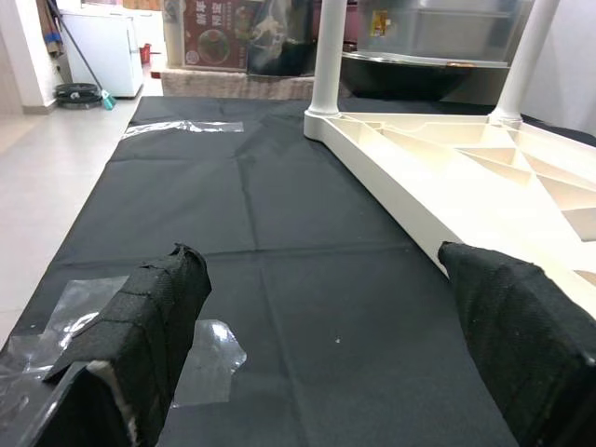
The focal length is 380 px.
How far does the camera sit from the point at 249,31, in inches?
43.4
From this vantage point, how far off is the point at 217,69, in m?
1.129
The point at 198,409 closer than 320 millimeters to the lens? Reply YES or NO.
YES
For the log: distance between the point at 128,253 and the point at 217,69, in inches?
38.5
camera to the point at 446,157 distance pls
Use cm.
47.4
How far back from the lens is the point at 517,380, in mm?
73
